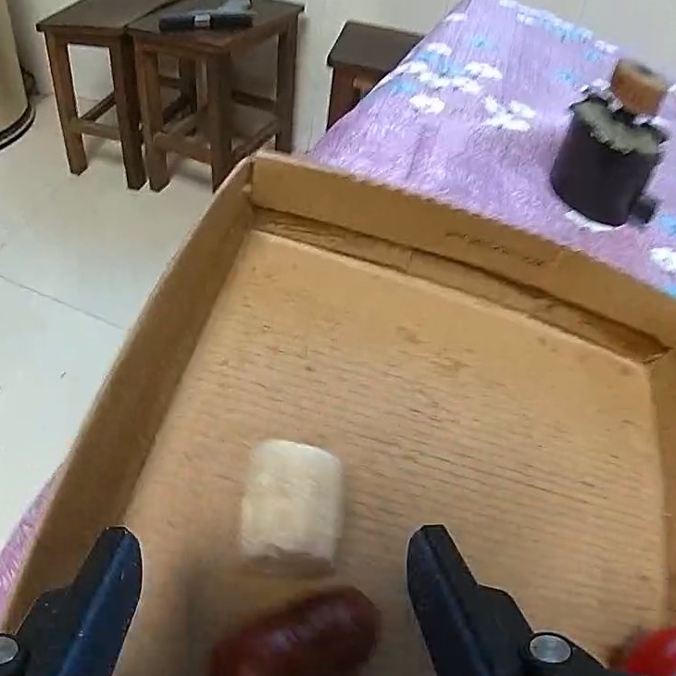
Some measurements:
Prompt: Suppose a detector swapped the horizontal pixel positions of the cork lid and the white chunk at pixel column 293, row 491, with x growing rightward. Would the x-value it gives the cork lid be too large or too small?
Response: too small

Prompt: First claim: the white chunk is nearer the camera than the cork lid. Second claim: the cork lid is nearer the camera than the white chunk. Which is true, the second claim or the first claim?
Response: the first claim

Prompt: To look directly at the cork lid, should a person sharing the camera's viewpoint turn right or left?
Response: right

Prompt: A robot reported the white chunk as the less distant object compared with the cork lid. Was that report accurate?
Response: yes

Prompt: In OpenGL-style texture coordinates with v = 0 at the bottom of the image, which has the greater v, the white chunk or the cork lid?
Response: the cork lid

